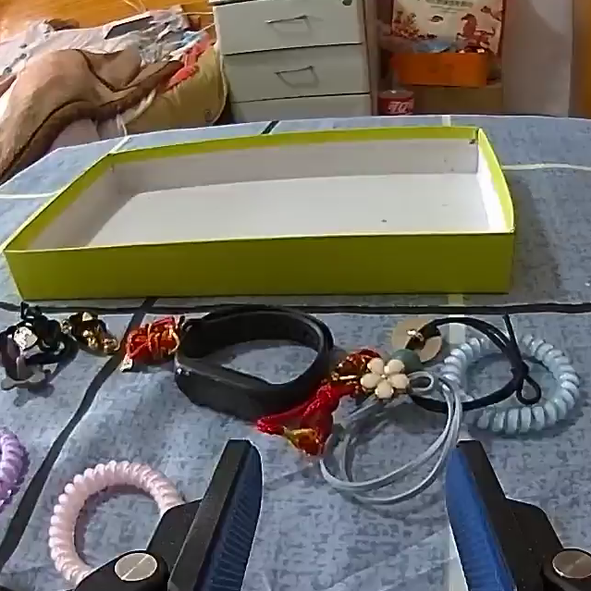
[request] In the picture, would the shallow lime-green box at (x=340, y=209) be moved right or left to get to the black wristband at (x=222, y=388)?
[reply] Left.
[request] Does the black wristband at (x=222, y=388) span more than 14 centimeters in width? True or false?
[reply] False.
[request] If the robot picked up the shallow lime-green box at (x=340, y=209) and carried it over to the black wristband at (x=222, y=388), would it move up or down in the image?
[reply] Down.
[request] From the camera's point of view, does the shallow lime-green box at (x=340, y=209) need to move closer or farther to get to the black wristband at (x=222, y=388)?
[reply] Closer.
